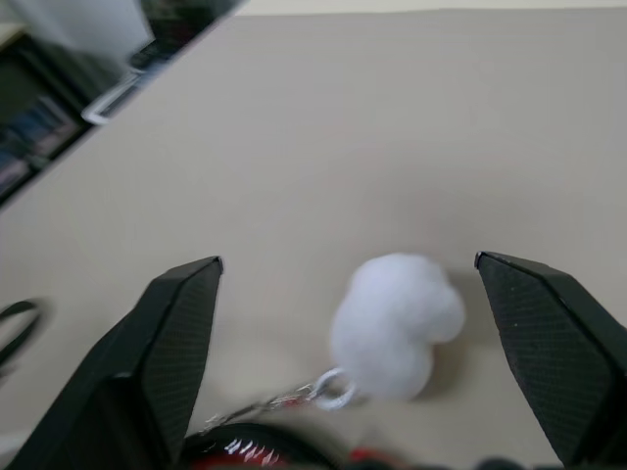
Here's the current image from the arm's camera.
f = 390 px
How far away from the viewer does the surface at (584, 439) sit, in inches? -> 2.6
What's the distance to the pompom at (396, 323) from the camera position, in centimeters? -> 15.7
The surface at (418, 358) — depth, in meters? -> 0.155
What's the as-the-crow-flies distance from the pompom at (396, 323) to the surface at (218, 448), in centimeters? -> 10.5
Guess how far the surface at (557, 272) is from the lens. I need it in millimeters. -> 80
